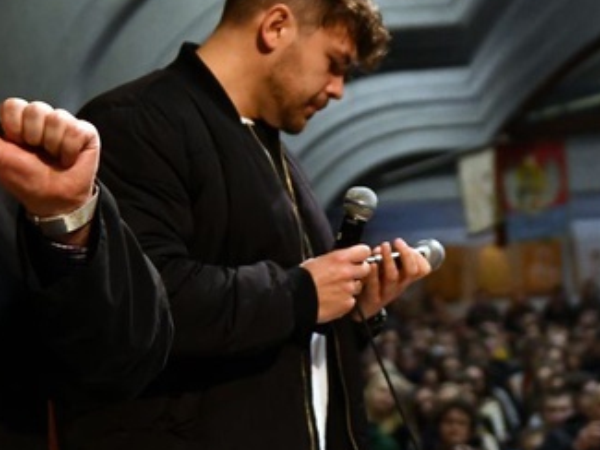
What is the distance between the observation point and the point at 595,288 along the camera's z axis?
27.0 metres

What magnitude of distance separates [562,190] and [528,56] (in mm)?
3963

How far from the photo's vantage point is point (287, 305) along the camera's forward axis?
2.86 m

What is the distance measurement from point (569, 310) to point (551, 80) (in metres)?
4.11

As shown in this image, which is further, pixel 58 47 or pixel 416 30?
pixel 416 30

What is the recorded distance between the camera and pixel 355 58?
3200 mm

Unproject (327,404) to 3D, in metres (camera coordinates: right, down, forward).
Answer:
(0.04, 0.29, 3.12)

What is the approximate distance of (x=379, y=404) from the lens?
11.2m

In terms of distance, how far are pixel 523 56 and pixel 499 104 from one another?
225 centimetres

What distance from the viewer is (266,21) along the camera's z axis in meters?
3.15

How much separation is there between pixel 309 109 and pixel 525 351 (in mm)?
15174

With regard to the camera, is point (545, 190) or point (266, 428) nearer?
point (266, 428)

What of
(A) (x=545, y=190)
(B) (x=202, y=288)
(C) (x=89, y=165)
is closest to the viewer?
(C) (x=89, y=165)

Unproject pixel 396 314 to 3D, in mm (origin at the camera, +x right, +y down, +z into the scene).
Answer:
(1420, 1326, 28632)

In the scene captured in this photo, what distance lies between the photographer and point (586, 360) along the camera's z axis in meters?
18.5

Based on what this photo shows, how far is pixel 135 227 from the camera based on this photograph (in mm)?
2913

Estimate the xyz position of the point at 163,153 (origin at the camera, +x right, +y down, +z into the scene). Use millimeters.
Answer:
(-211, -110, 2967)

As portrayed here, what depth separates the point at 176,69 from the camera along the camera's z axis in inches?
125

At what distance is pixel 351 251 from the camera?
2926 millimetres

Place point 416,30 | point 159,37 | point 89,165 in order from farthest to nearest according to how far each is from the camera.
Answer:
1. point 416,30
2. point 159,37
3. point 89,165

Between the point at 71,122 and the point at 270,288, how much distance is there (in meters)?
1.20

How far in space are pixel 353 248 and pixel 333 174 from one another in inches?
867

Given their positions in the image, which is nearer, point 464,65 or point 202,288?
point 202,288
